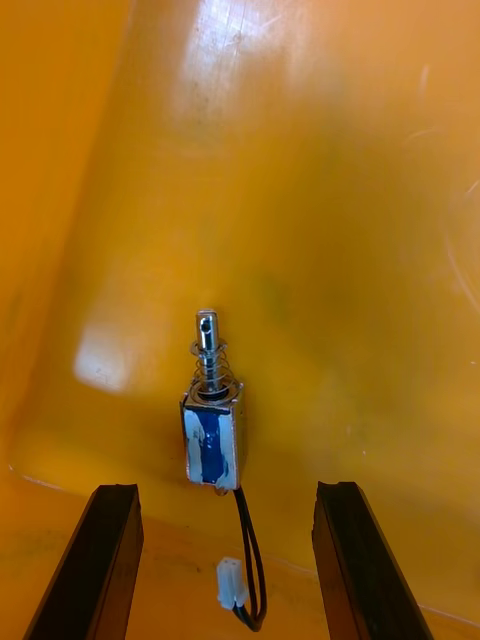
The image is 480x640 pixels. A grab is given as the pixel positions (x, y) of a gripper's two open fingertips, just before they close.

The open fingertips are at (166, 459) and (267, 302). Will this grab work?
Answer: No

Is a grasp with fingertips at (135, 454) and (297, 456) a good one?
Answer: No

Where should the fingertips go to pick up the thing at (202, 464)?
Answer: [[135, 414], [292, 391]]

